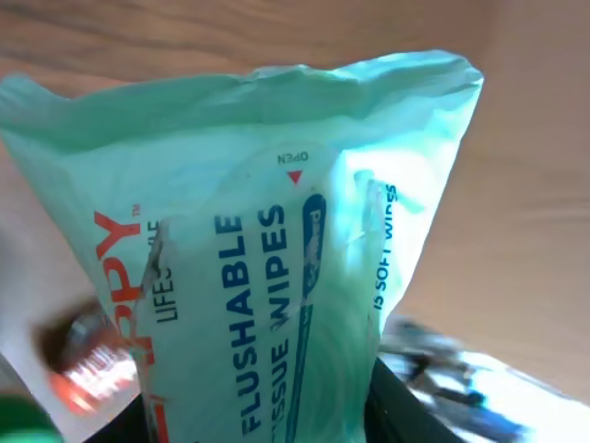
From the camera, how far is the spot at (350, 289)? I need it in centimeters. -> about 7.0 cm
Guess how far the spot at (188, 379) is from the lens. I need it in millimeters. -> about 60 mm
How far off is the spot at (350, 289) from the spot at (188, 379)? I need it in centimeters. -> about 3.1 cm
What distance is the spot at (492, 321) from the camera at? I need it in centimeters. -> about 84.1 cm
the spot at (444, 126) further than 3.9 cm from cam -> yes
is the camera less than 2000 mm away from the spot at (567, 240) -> yes
